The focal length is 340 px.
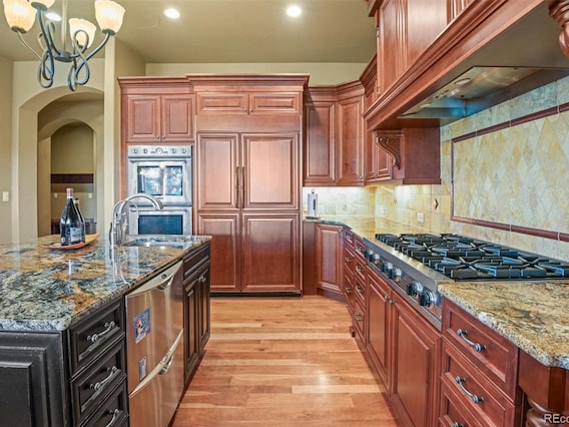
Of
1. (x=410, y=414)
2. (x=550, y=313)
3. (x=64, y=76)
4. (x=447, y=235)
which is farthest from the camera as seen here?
(x=64, y=76)

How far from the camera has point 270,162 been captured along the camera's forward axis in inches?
155

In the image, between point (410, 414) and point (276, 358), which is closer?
point (410, 414)

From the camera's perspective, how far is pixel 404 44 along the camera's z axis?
1883 millimetres

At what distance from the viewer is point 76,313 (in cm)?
97

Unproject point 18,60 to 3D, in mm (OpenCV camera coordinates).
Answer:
(-3531, -2029, 4593)

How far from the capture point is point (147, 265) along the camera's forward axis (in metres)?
1.60

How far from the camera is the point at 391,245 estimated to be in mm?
2016

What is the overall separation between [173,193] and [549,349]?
3.79 m

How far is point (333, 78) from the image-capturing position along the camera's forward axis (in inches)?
183

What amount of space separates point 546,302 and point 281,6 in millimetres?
3337

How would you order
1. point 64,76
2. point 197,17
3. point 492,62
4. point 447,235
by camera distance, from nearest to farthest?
point 492,62 < point 447,235 < point 197,17 < point 64,76

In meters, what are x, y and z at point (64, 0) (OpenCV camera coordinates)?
(-1.50, -1.45, 2.36)

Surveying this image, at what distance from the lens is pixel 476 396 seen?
1000 mm

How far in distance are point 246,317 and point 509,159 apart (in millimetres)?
2599

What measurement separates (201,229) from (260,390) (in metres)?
2.19

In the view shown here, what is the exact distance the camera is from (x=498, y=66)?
1345 mm

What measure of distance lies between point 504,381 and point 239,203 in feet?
10.9

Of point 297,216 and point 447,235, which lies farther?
point 297,216

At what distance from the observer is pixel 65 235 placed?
203 cm

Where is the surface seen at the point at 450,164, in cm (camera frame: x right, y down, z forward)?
(119, -35, 244)

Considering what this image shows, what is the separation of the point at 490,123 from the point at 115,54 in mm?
3988
